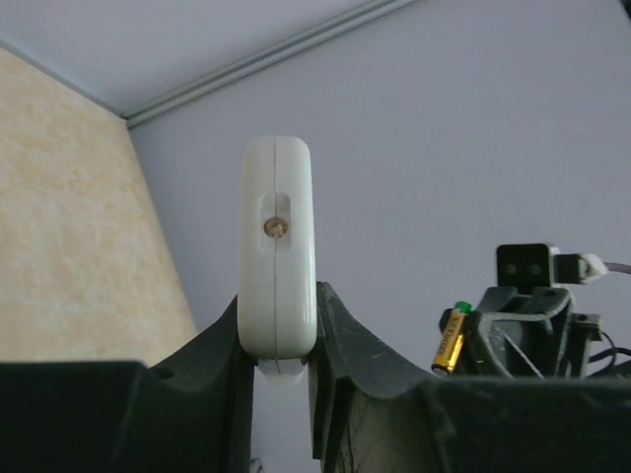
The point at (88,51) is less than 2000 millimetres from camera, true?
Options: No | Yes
Yes
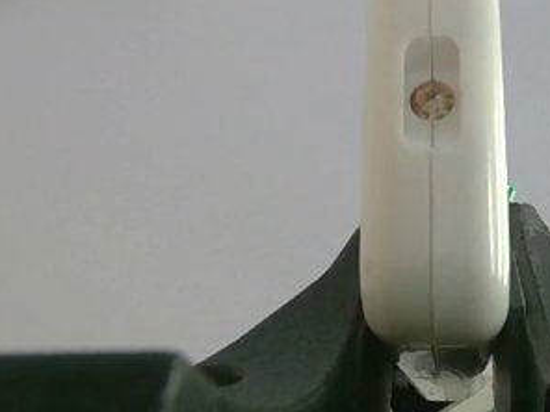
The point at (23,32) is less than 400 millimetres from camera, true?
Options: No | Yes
No
